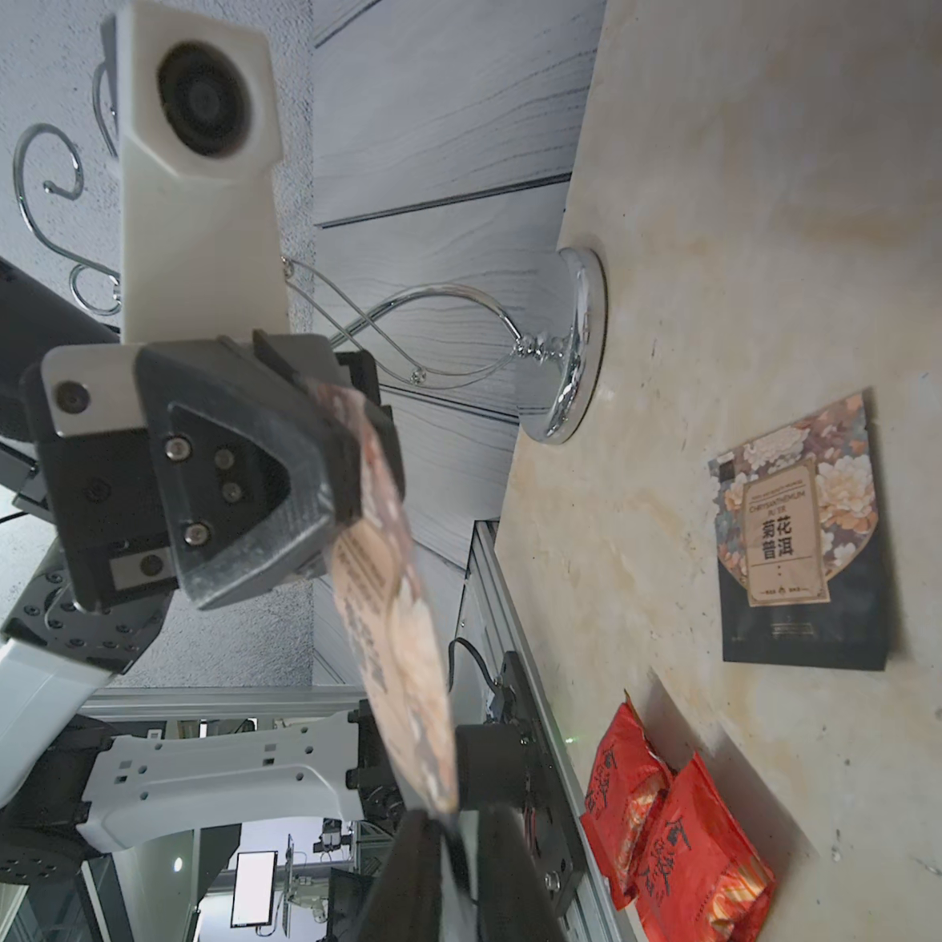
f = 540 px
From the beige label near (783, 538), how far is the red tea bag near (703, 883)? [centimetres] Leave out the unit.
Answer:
13.6
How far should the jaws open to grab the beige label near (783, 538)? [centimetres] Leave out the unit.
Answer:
3.3
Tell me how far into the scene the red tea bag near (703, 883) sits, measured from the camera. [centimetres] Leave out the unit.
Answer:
22.3
